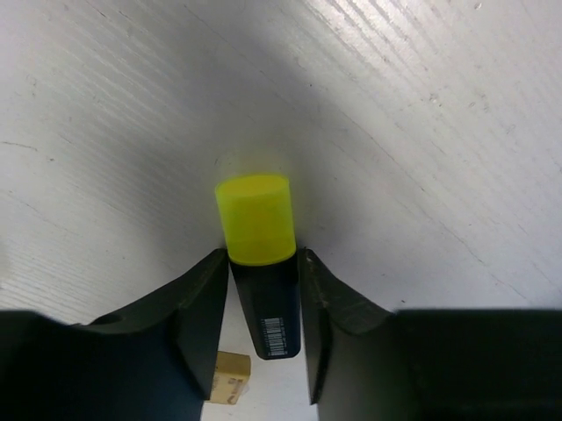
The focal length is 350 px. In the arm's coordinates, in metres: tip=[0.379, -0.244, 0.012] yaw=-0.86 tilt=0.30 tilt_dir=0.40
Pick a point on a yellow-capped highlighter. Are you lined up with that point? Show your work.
Yellow-capped highlighter: at (261, 263)
Spot straight below the gripper: (262, 252)
Gap right in the image ≈ -0.001 m
Gap up in the image ≈ 0.008 m, ignoring height (the point only appears below the landing spot because of the viewpoint)
Image right, in the arm's axes = (cos(yaw), sin(yaw)) = (cos(-0.86), sin(-0.86)) = (0.652, -0.758)
Image up, in the arm's axes = (-sin(yaw), cos(yaw)) = (0.758, 0.652)
Move = gap right × image right + gap up × image up = -0.001 × (0.652, -0.758) + 0.008 × (0.758, 0.652) = (0.005, 0.006) m
Target = tip + move = (0.379, -0.244) + (0.005, 0.006) = (0.384, -0.238) m
Length of the move = √(0.005² + 0.006²) = 0.008 m
Lined up (within 0.02 m)? 0.008 < 0.02, so yes
